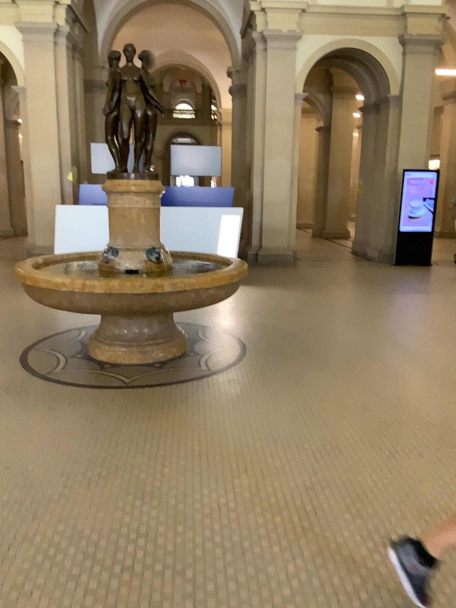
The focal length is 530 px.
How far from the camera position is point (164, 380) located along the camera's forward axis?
158 inches

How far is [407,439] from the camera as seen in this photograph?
3.12m

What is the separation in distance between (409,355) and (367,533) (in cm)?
265

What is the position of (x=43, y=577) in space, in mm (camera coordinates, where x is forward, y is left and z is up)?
(1992, 694, -1030)

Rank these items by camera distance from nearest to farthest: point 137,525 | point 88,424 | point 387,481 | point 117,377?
1. point 137,525
2. point 387,481
3. point 88,424
4. point 117,377

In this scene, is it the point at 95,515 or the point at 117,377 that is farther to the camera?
the point at 117,377

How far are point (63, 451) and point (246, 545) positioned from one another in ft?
4.10

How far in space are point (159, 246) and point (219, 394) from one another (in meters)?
1.53

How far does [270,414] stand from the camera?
11.3ft

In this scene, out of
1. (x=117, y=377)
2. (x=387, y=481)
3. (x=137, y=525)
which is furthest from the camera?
(x=117, y=377)

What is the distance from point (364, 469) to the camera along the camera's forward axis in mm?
2782

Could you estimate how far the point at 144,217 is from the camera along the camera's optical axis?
4.40 metres

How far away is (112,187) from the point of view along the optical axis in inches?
168

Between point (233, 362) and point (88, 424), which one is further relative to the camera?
point (233, 362)

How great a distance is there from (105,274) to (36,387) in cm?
108

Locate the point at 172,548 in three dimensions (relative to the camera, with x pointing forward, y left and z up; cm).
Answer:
(216, 23, -100)

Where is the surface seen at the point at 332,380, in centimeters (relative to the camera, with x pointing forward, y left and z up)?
(407, -81, -59)

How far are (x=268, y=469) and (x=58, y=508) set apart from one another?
1.05 m

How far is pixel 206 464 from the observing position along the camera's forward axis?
2813 millimetres

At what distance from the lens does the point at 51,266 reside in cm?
464

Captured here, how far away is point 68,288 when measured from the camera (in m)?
3.91

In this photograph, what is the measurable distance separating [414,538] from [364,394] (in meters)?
1.63
